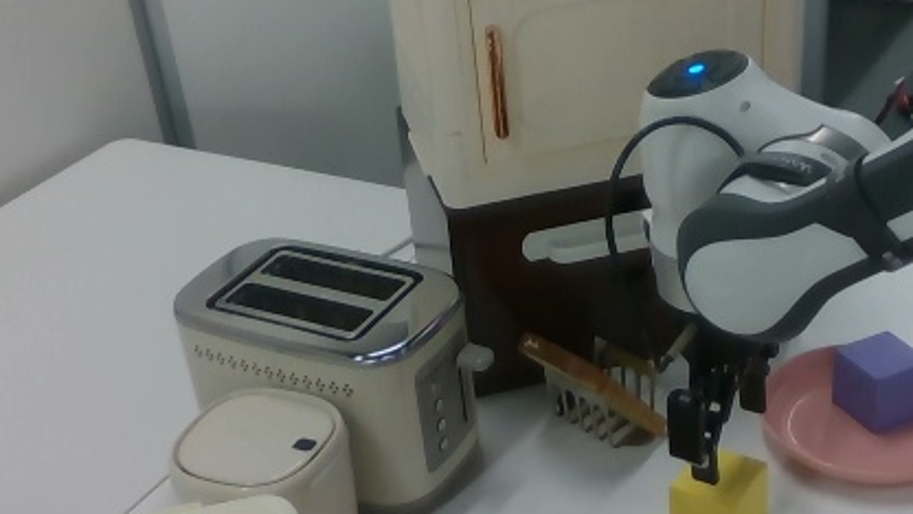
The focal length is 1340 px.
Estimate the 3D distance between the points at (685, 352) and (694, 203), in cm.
14.7
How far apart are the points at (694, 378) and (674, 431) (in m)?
0.043
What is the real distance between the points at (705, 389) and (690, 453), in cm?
5.0
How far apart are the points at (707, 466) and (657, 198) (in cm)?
24.0
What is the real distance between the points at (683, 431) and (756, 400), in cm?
13.1
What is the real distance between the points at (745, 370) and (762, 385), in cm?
5.1
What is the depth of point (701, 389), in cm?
100.9
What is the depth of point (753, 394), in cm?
111.3
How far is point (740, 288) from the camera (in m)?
0.802
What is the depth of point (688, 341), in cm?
100.0
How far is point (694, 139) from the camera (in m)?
0.879
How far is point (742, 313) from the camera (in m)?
0.812
